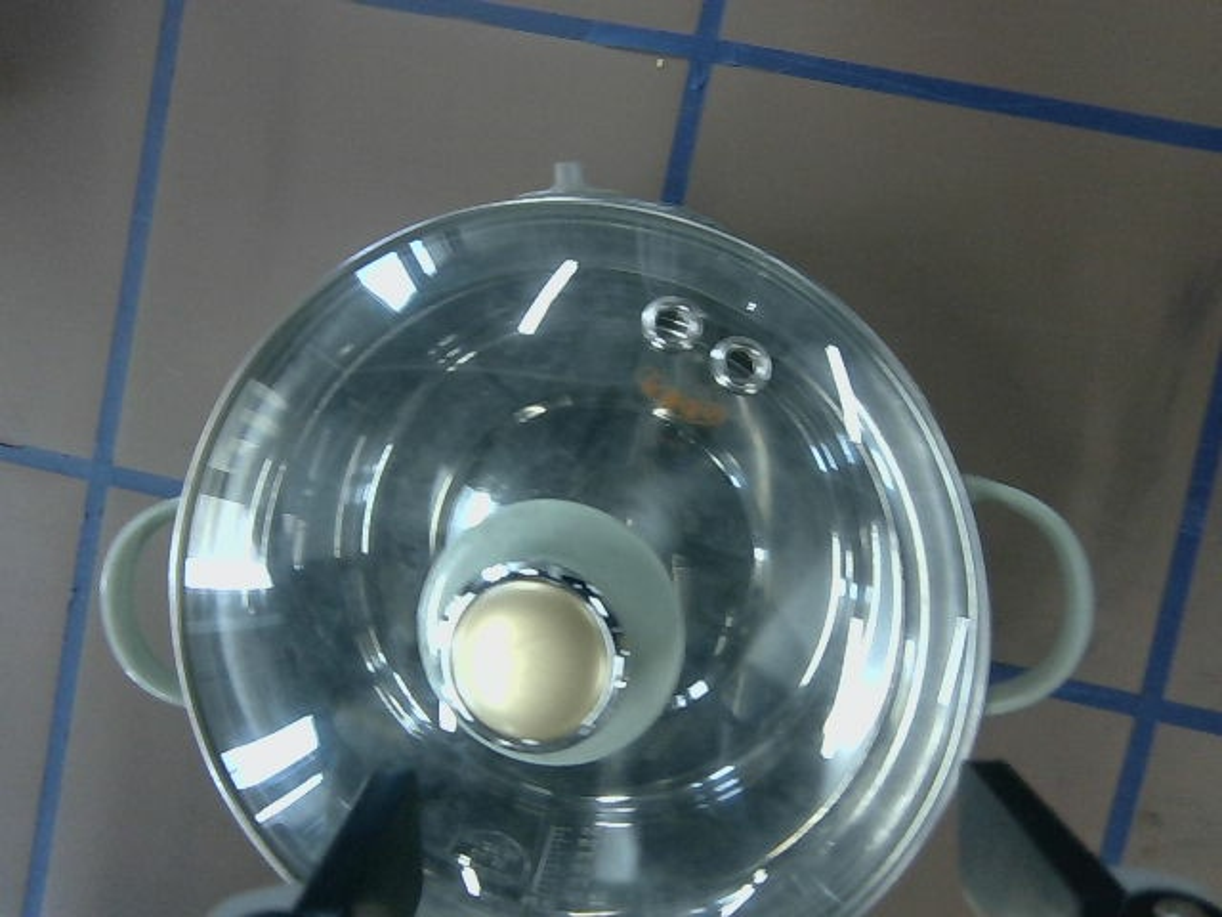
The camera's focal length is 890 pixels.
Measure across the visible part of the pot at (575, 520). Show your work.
True size ≈ 24.6 cm
Edges: (267, 338), (897, 874)
Size in the image = √((897 - 267)² + (874 - 338)²) = 827 px
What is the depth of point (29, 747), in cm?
43.4
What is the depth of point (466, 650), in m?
0.206
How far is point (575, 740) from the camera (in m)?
0.208
